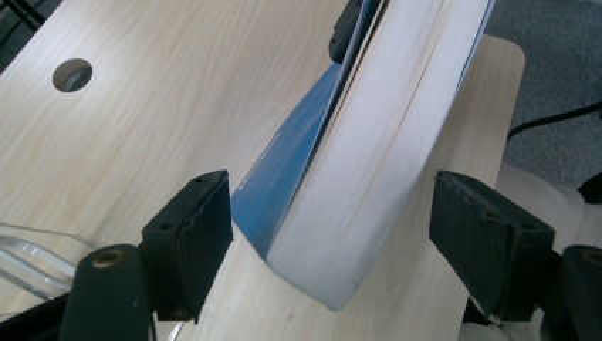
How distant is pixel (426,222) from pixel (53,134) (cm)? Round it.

44

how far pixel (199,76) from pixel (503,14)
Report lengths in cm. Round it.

141

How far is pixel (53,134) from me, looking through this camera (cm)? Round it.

36

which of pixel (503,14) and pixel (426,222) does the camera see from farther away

pixel (503,14)

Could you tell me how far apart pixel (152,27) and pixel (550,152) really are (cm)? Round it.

128

